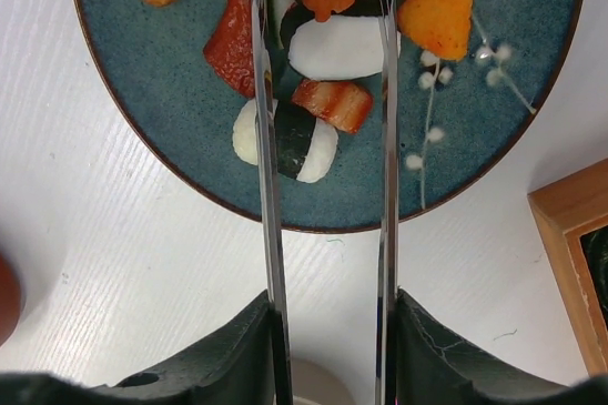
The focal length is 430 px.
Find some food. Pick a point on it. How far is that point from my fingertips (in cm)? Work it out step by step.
Where the fingertips would meet: pixel (334, 294), depth ≈ 14.9 cm
Food: pixel (337, 102), depth ≈ 19.8 cm
Ahead = object depth − fingertip depth = 19.8 − 14.9 = 4.9 cm
Right of the fingertips ≈ 0.1 cm
Down from the fingertips ≈ -8.2 cm
Total distance = √(ahead² + right² + down²) = √(4.9² + 0.1² + (-8.2)²) = 9.6 cm
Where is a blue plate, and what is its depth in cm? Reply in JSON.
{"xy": [145, 47], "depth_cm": 19.7}
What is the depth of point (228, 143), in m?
0.22
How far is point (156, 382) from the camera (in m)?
0.07
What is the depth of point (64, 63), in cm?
21.7
